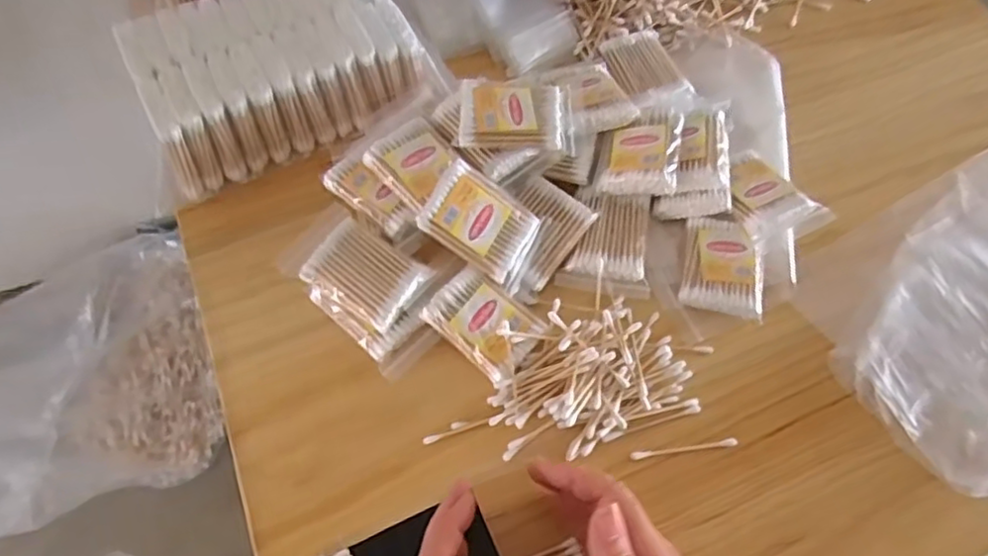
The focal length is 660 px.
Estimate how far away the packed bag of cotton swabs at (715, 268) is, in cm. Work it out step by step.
Endpoints: (720, 219), (720, 313)
Actual size: about 7.0 cm
Size in the image = 313 - 219 = 94 px
Distance = focal length * actual size / size in the image = 660 * 7.0 / 94 = 49.1 cm
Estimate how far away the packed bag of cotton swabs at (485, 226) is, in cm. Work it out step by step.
Endpoints: (434, 188), (527, 255)
Actual size: about 8.0 cm
Size in the image = sqrt((527 - 434)^2 + (255 - 188)^2) = 115 px
Distance = focal length * actual size / size in the image = 660 * 8.0 / 115 = 45.9 cm
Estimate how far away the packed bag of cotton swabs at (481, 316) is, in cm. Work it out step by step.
Endpoints: (439, 290), (523, 359)
Actual size: about 7.5 cm
Size in the image = sqrt((523 - 439)^2 + (359 - 290)^2) = 109 px
Distance = focal length * actual size / size in the image = 660 * 7.5 / 109 = 45.4 cm
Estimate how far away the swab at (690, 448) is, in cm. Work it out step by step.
Endpoints: (629, 457), (738, 441)
Actual size: about 7.3 cm
Size in the image = sqrt((738 - 629)^2 + (457 - 441)^2) = 110 px
Distance = focal length * actual size / size in the image = 660 * 7.3 / 110 = 43.8 cm
